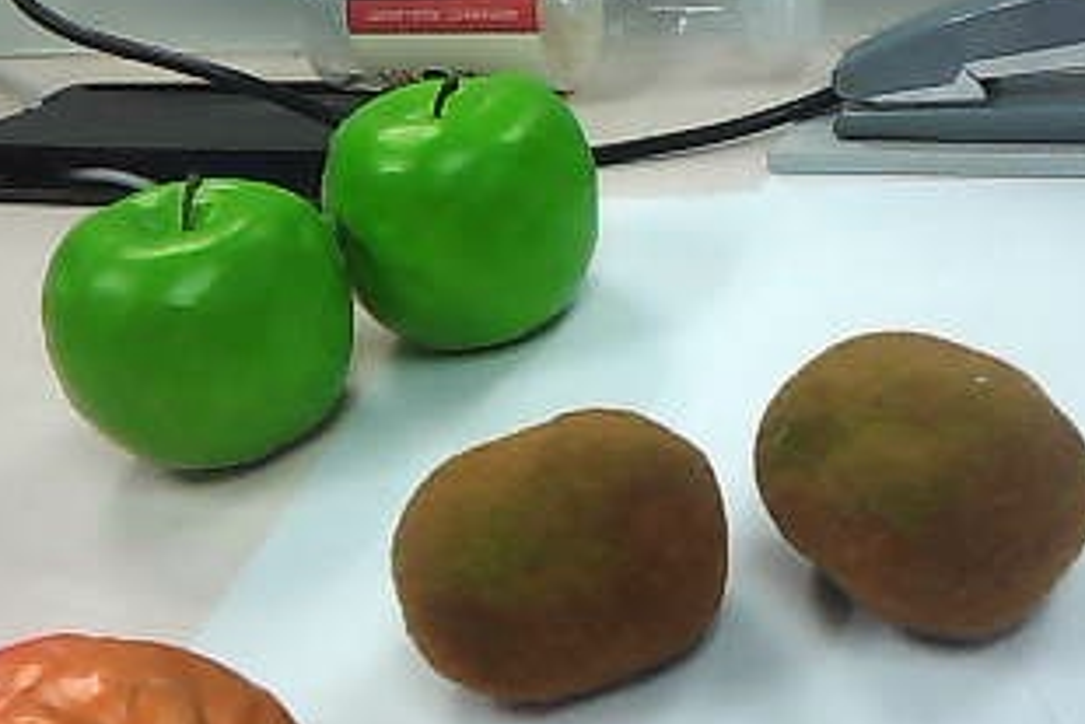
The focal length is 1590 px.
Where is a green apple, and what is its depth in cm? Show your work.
Pixel: (194, 295)
Edges: (43, 323), (351, 323)
Size in pixels = 351 - 43 = 308 px
Real size ~ 7.9 cm
Depth = focal length * real size / size in pixels = 1590 * 7.9 / 308 = 40.8 cm
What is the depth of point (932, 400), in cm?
31.3
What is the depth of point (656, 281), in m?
0.484
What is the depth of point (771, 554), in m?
0.361
